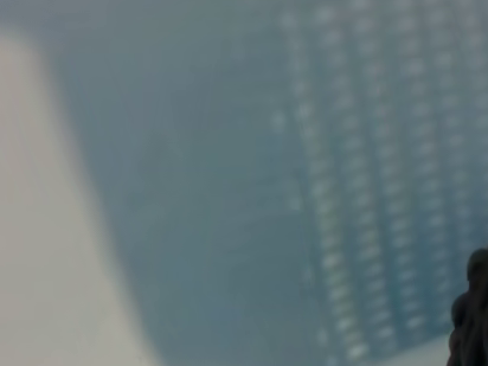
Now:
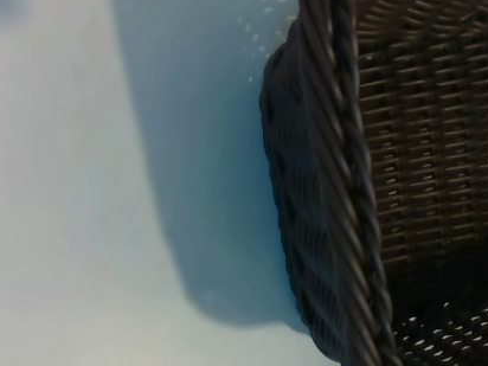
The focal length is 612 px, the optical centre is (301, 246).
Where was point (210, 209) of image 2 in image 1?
[266, 355]
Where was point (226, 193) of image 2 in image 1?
[288, 338]
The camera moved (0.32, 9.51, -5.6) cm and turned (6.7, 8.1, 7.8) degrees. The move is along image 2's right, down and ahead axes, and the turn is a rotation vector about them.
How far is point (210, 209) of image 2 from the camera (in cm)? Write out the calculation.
In image 1: (266, 355)
Lens distortion: small
With the camera's turn undone = (266, 355) rotated by (-6.7, -8.1, -7.8) degrees = (197, 443)
Disparity in y = 443 − 209 = 234 px
Pixels from centre = 443 − 246 = 197 px
Depth = (focal length × move down − pixels from centre × move ahead) / disparity = (612 × 9.51 − 197 × (-5.6)) / 234 = (5820.12 − (-1103.2)) / 234 = 6923.32 / 234 = 29.6 cm
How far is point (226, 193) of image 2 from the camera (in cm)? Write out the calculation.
In image 1: (288, 338)
Lens distortion: small
With the camera's turn undone = (288, 338) rotated by (-6.7, -8.1, -7.8) degrees = (218, 421)
Disparity in y = 421 − 193 = 228 px
Pixels from centre = 421 − 246 = 175 px
Depth = (focal length × move down − pixels from centre × move ahead) / disparity = (612 × 9.51 − 175 × (-5.6)) / 228 = (5820.12 − (-980)) / 228 = 6800.12 / 228 = 29.8 cm
